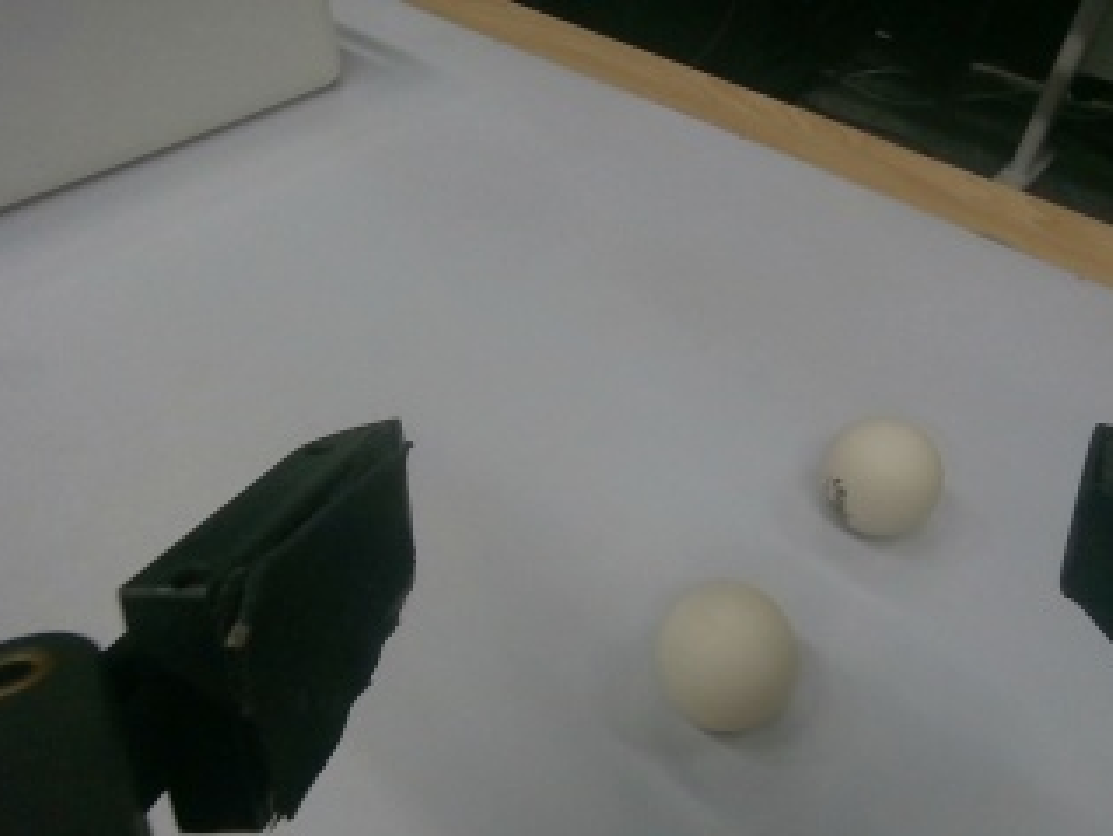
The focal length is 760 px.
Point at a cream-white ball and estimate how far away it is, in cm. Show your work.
Position in the image: (726, 638)
Edges: (702, 585), (749, 724)
Size in pixels = √((749 - 702)² + (724 - 585)²) = 147 px
True size ≈ 3.8 cm
Depth = focal length × true size / size in pixels = 760 × 3.8 / 147 = 19.6 cm
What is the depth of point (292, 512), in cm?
6.9
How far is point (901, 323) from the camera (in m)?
0.355
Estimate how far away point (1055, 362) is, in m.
0.343
